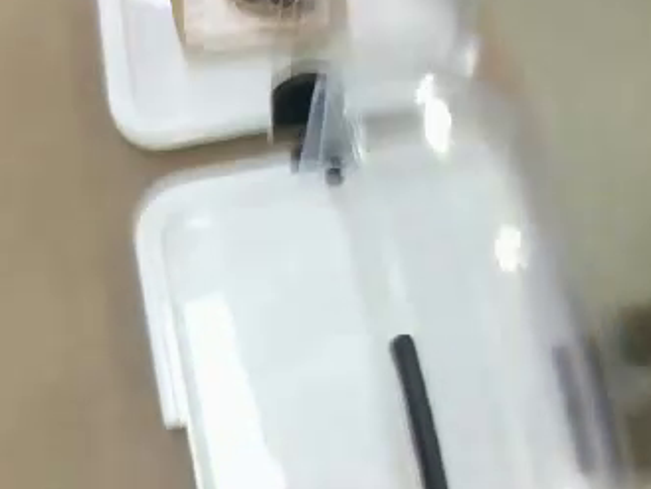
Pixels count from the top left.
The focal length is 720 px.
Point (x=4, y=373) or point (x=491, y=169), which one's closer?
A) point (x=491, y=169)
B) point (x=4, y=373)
B)
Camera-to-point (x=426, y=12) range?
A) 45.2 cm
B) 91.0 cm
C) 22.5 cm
A)
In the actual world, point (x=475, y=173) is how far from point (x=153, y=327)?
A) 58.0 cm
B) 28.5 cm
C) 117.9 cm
B)
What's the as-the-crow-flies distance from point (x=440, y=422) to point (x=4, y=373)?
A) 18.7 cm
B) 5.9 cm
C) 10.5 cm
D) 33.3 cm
D)
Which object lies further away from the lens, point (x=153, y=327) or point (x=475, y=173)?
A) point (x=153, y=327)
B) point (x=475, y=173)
B)
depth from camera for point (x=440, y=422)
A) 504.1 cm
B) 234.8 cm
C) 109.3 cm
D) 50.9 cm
D)
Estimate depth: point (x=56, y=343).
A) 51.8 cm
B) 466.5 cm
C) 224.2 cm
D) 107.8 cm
A)
